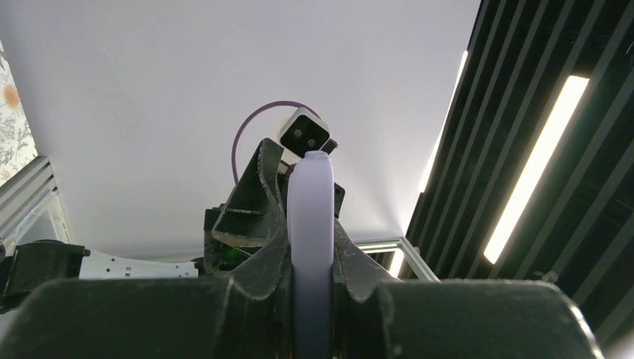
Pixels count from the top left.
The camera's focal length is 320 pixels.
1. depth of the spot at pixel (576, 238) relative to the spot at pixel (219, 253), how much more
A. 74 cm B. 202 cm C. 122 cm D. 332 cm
C
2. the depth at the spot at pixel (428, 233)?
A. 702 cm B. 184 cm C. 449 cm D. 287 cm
D
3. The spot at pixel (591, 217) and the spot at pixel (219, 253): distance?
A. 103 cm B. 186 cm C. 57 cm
B
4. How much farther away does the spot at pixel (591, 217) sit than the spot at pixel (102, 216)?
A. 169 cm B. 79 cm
B
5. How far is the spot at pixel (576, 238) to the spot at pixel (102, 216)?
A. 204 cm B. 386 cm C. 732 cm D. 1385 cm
A
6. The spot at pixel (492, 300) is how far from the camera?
3 cm.
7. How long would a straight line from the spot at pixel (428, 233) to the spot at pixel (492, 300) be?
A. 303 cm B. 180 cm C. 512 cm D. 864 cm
A
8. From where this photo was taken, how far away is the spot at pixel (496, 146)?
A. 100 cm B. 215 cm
B
